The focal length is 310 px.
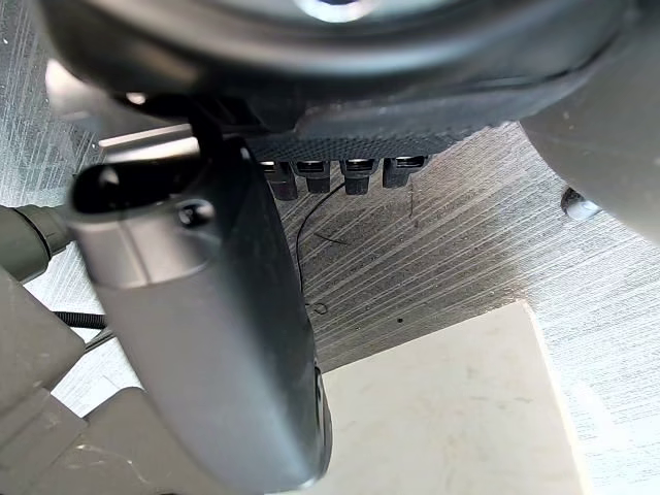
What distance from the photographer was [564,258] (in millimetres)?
609

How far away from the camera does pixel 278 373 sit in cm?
6.6

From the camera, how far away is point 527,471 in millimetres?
431

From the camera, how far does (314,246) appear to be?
2.427ft

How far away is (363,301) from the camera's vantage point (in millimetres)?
786

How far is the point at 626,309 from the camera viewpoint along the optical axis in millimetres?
634

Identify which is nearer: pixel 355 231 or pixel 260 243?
pixel 260 243

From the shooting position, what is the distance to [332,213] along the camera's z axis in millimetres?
682

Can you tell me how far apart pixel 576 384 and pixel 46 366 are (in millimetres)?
976

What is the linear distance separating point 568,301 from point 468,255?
0.752ft

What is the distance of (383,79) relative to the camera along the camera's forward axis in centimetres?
4.9

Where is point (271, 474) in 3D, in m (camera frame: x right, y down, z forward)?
(-0.016, 0.054, 0.075)

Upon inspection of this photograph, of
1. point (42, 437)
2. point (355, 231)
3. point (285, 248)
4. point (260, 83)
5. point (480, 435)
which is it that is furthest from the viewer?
point (355, 231)

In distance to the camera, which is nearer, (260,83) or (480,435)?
(260,83)

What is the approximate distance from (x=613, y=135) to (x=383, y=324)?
2.486 ft

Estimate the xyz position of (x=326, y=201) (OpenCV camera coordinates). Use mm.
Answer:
(-24, -106, 669)

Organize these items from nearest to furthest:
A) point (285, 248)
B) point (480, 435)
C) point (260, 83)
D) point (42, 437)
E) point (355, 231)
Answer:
1. point (260, 83)
2. point (285, 248)
3. point (42, 437)
4. point (480, 435)
5. point (355, 231)

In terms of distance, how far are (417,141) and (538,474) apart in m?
0.540

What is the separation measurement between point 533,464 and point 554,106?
531mm

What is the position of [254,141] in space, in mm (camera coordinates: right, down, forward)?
(-18, -24, 68)

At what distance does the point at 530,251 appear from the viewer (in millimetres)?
618

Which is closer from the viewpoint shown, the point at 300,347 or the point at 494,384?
the point at 300,347

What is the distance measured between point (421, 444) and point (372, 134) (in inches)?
25.57
